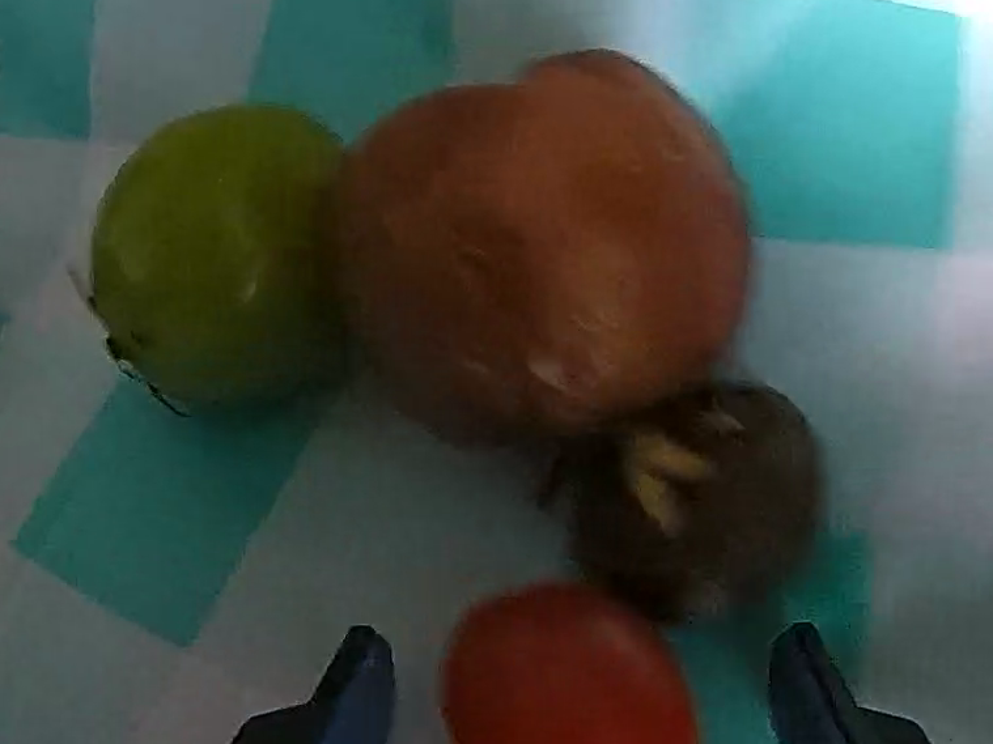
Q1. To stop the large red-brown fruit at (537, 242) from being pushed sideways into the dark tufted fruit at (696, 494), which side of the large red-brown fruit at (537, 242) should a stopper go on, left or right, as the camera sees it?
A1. right

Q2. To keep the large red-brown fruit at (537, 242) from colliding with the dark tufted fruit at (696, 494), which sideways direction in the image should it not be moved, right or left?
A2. right

